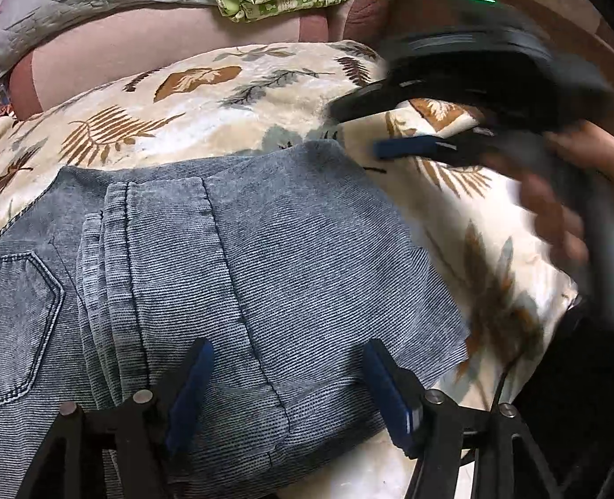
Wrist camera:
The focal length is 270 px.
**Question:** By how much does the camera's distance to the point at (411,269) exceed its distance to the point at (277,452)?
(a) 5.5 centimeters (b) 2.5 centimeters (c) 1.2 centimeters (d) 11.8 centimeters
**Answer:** (a)

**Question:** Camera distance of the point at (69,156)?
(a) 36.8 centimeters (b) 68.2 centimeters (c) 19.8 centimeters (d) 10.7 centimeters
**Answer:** (c)

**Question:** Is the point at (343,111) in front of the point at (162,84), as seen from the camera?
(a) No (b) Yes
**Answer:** (b)

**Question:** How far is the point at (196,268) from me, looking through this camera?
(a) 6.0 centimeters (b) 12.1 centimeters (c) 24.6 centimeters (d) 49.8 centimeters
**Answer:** (b)

